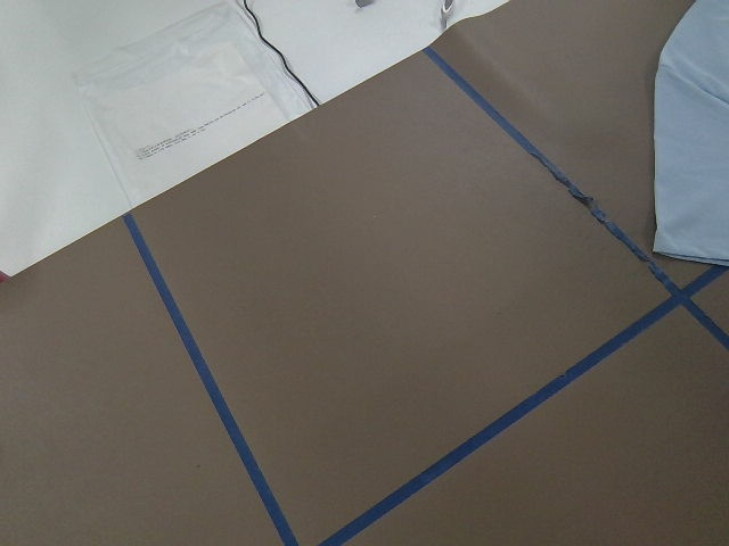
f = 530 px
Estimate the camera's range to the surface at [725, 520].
40.1 cm
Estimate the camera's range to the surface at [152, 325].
51.8 cm
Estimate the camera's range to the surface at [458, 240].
52.6 cm
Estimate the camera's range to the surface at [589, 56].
61.0 cm
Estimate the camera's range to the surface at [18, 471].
47.0 cm
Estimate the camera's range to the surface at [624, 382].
45.1 cm
